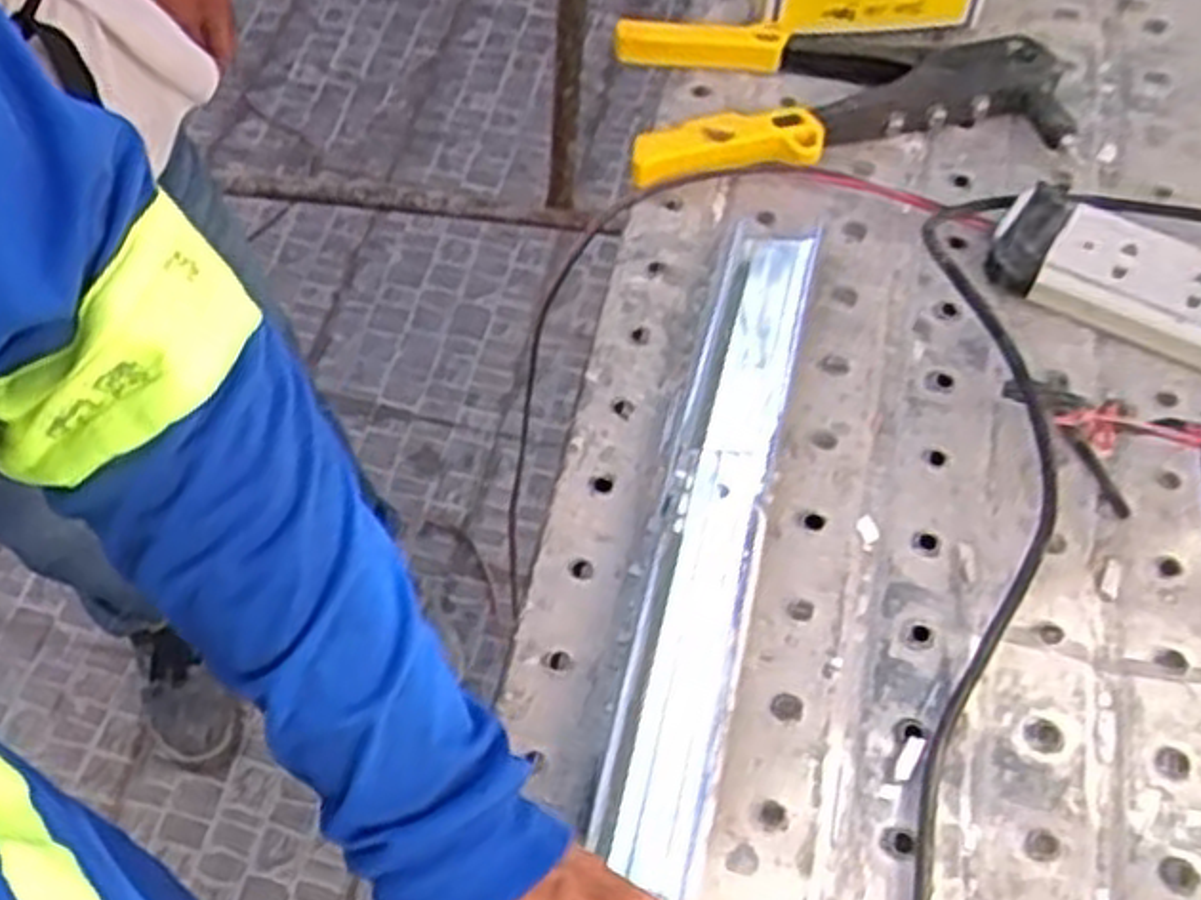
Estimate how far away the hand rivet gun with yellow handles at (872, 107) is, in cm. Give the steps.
Edges: (631, 148), (1065, 107)
True span ≈ 25.8 cm
Apparent span = √((1065 - 631)² + (148 - 107)²) = 436 px
Focal length ≈ 1200 px
Depth = focal length × true span / apparent span = 1200 × 25.8 / 436 = 71.0 cm
